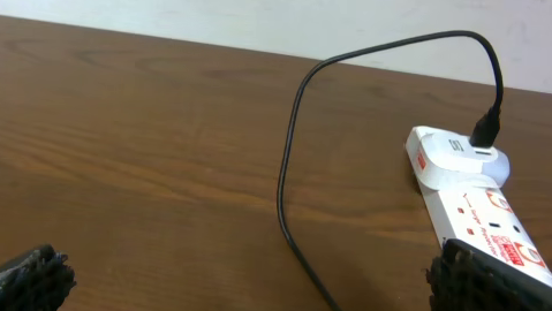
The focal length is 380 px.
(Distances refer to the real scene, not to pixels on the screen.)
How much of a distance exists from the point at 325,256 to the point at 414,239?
0.255 feet

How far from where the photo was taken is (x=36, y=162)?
0.323 metres

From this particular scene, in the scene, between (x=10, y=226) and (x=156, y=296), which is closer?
(x=156, y=296)

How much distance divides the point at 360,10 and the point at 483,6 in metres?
0.163

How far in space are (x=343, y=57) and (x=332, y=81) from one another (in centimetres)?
7.0

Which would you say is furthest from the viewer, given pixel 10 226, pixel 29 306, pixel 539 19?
pixel 539 19

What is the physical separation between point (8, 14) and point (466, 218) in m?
0.719

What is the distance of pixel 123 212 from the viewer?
0.959 feet

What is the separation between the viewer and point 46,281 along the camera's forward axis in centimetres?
7.9

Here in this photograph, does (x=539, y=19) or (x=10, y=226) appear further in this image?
(x=539, y=19)

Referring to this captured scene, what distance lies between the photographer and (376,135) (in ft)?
1.392

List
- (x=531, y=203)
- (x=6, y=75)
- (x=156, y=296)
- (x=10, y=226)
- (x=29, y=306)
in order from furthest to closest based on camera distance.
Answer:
(x=6, y=75) → (x=531, y=203) → (x=10, y=226) → (x=156, y=296) → (x=29, y=306)

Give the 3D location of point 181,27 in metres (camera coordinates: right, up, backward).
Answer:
(-0.151, 0.205, -0.578)

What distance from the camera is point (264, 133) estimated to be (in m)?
0.403

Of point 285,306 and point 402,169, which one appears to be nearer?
point 285,306

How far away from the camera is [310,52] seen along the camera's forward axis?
23.09 inches

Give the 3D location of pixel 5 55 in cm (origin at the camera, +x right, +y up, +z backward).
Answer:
(-37.5, 13.8, -47.8)

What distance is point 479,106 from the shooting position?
20.02 inches

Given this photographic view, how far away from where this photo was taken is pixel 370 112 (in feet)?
1.528

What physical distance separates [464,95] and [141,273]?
47.8 centimetres

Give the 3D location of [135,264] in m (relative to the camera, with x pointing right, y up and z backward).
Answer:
(-0.099, -0.076, -0.257)

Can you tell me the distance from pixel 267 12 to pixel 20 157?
390 millimetres

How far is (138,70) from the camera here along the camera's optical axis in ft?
1.592
